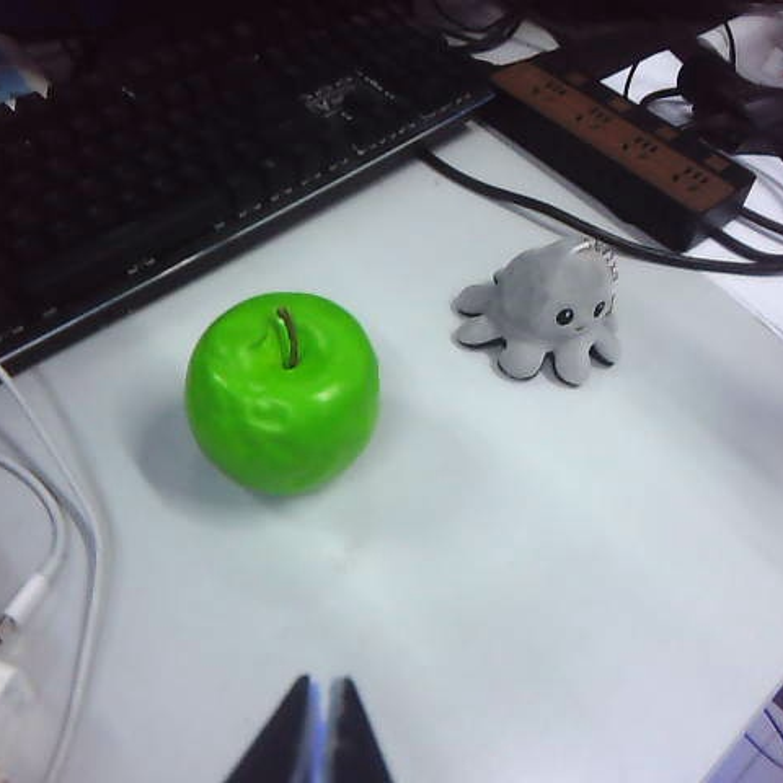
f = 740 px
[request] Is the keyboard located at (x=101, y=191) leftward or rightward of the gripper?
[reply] Left, judging by the image.
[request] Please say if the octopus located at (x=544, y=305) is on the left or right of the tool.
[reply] Going by the photo, right.
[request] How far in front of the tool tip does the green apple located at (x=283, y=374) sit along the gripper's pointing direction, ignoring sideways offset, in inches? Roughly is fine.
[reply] 7 in.
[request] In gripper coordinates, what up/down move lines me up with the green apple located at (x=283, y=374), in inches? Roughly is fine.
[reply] The gripper should go 2 in down.
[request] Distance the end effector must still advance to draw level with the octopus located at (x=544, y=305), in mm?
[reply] Approximately 286 mm.
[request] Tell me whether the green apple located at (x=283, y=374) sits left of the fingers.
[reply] Yes
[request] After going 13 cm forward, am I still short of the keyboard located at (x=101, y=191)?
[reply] Yes
